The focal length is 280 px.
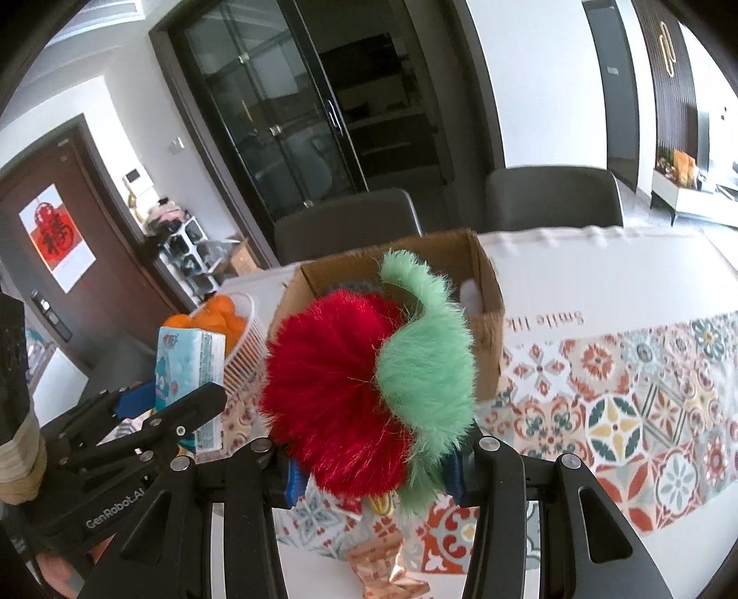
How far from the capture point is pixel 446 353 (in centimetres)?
7.4

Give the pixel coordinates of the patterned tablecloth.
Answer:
(623,415)

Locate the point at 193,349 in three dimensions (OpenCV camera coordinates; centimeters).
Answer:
(-9.6, 1.7, 12.9)

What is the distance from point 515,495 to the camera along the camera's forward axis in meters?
0.054

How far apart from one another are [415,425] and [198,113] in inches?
74.02

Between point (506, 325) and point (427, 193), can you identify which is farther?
point (427, 193)

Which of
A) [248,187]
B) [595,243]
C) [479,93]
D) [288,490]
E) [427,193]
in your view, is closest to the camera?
[288,490]

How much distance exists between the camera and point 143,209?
136.4cm

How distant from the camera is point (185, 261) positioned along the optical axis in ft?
5.242

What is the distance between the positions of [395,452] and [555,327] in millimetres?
381

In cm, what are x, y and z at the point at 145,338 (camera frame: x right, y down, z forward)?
(-160.3, 14.9, 151.8)

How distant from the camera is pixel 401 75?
2313 mm

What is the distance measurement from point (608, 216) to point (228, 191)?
1.801 metres

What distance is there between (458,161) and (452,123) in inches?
9.14

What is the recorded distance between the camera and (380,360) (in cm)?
7.5

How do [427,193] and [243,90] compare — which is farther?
[427,193]

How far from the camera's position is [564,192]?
50.1cm

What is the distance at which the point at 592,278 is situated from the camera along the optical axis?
38.6 cm
